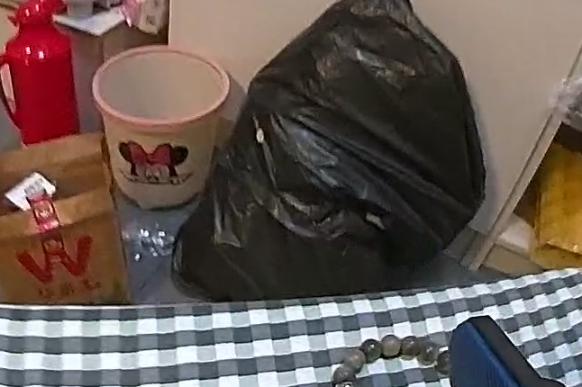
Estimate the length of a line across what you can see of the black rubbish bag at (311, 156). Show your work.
True size: about 37.3 cm
Edges: (249, 88), (415, 270)
Size in the image = sqrt((415 - 249)^2 + (270 - 88)^2) = 246 px
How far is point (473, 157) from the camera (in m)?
0.72
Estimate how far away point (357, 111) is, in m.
0.75
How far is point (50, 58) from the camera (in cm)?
91.7
